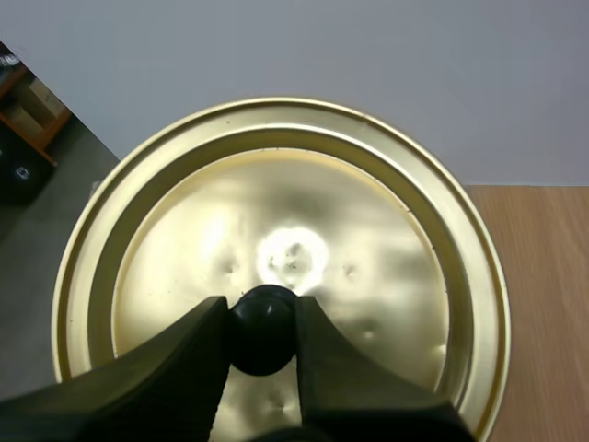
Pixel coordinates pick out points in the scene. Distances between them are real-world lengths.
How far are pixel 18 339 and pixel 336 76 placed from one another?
5.214 feet

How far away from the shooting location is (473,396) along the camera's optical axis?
13.2 cm

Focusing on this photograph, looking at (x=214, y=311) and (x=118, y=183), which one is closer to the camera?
(x=214, y=311)

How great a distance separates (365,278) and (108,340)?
11.4cm

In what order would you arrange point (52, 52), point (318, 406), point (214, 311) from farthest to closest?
point (52, 52)
point (214, 311)
point (318, 406)

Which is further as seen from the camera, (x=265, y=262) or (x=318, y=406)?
(x=265, y=262)

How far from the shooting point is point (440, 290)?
15.2 centimetres

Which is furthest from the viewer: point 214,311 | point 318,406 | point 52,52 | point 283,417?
point 52,52

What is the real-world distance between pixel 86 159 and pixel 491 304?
7.195 feet

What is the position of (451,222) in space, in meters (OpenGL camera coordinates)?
(0.062, -0.001, -0.147)

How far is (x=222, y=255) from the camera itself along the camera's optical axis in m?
0.16

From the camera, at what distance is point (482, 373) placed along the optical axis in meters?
0.13

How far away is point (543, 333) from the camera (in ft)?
0.98

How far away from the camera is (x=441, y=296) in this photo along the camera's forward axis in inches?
5.94

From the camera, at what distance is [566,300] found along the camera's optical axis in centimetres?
31.0

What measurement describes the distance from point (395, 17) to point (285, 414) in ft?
0.89

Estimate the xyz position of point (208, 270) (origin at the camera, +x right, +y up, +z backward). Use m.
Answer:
(-0.041, -0.022, -0.160)

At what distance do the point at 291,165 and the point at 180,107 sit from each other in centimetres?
27.8

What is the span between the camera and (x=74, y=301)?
14.9cm

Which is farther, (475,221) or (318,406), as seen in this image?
(475,221)

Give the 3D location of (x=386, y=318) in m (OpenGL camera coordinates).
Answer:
(0.036, -0.041, -0.151)

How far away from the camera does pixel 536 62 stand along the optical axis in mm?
272

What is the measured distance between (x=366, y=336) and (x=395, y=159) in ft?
0.25
